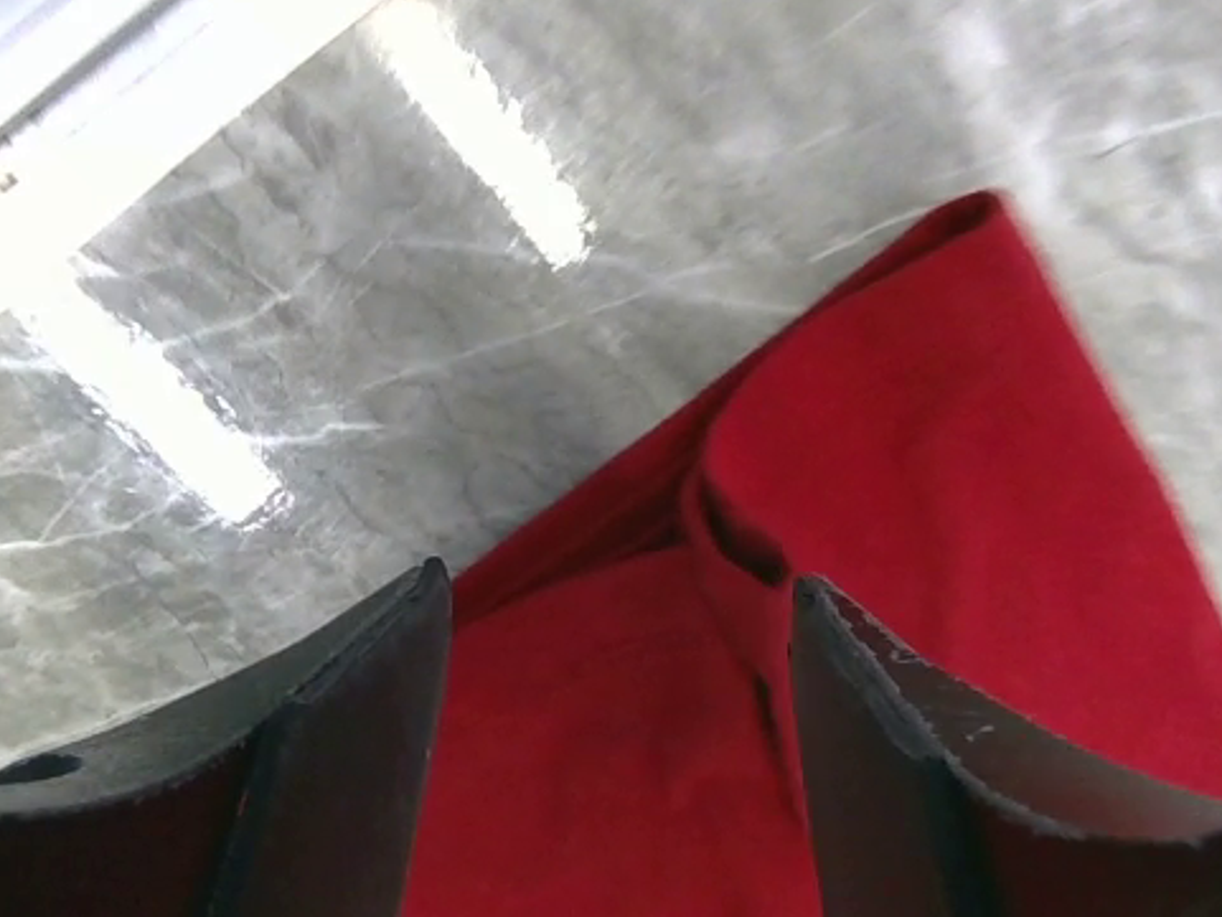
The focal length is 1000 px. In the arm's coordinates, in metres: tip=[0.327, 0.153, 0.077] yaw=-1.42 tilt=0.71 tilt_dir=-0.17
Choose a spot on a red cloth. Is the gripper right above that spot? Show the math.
Red cloth: at (613, 880)
Going straight down, the gripper lands at: (549, 493)
Offset right in the image: about 0.014 m
Offset up in the image: about -0.096 m
Image right, in the arm's axes = (cos(yaw), sin(yaw)) = (cos(-1.42), sin(-1.42)) = (0.150, -0.989)
Image up, in the arm's axes = (-sin(yaw), cos(yaw)) = (0.989, 0.150)
Move = offset right * image right + offset up * image up = 0.014 * (0.150, -0.989) + (-0.096) * (0.989, 0.150) = (-0.093, -0.028) m
New position = tip + move = (0.327, 0.153) + (-0.093, -0.028) = (0.234, 0.125) m
Distance to move = sqrt((-0.093)^2 + (-0.028)^2) = 0.097 m
Lined up (within 0.02 m)? 0.097 >= 0.02, so no
